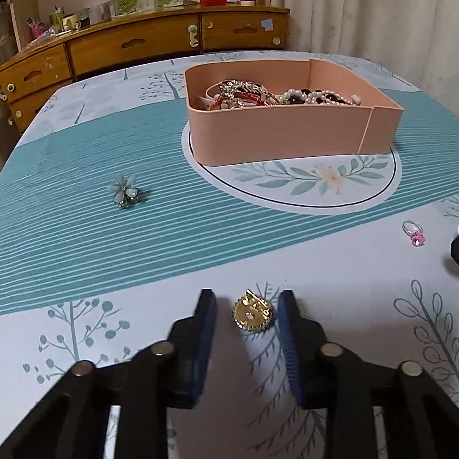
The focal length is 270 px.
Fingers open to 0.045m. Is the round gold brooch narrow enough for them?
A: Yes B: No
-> A
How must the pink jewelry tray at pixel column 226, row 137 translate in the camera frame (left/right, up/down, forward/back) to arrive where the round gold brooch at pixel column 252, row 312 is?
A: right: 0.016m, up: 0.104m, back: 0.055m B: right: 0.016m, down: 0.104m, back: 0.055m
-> B
